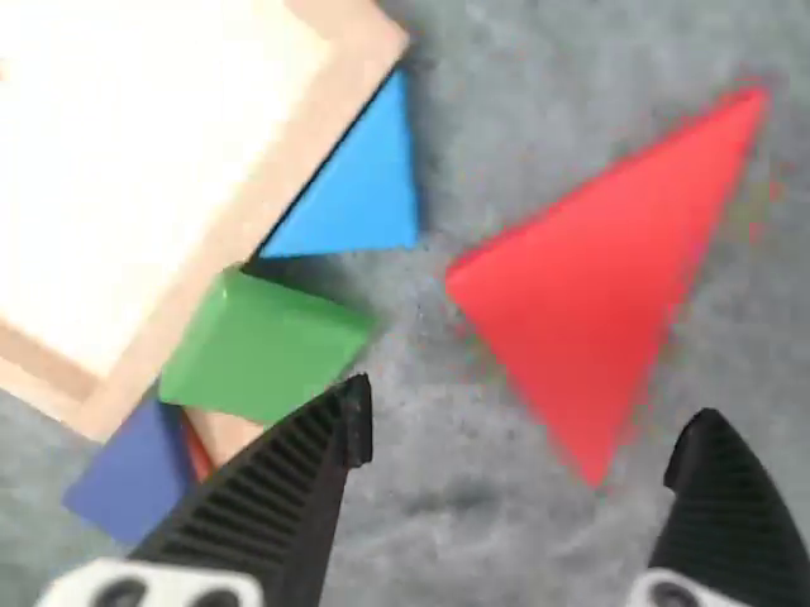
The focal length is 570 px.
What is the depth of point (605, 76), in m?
0.11
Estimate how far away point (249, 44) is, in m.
0.11
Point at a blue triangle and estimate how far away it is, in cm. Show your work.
Position in the image: (358, 202)
Endpoints: (326, 160), (417, 227)
Size in the image = √((417 − 326)² + (227 − 160)²) = 113 px
Real size ≈ 2.3 cm
Depth = focal length × real size ÷ size in the image = 570 × 2.3 ÷ 113 = 11.6 cm
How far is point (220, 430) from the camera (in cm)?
15.0
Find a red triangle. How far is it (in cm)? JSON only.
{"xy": [572, 296], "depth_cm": 12.7}
